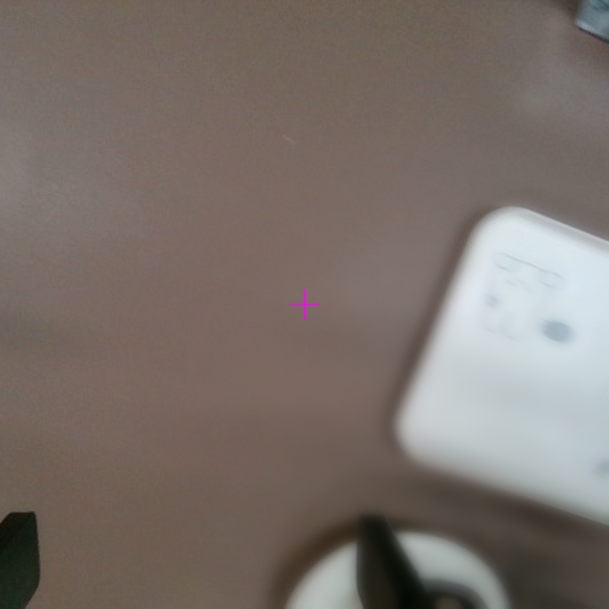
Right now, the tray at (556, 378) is 16.2 inches from the gripper tips.
